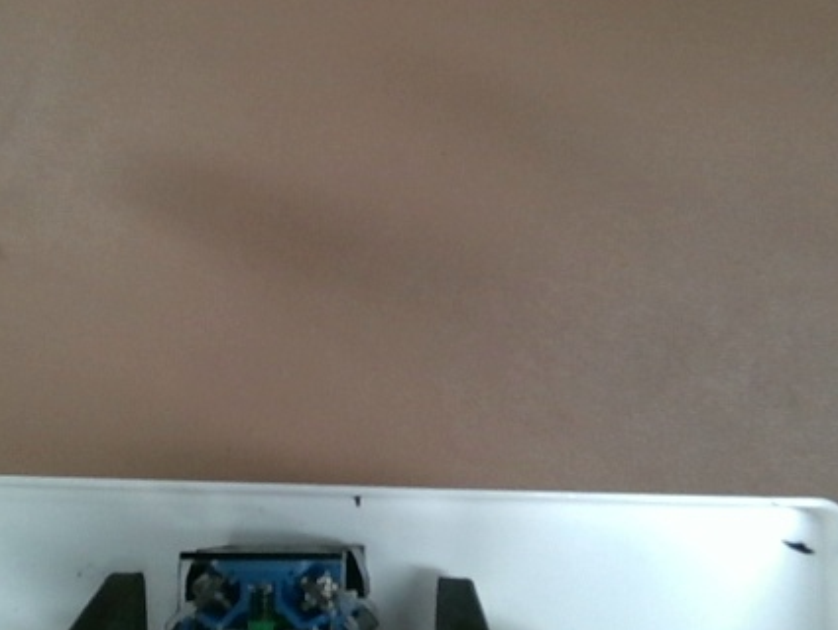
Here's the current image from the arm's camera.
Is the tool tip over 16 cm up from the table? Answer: Yes.
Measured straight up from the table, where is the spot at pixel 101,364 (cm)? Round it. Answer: 0
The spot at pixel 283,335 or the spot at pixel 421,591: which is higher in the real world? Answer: spot at pixel 421,591
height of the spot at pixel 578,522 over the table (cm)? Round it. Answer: 21
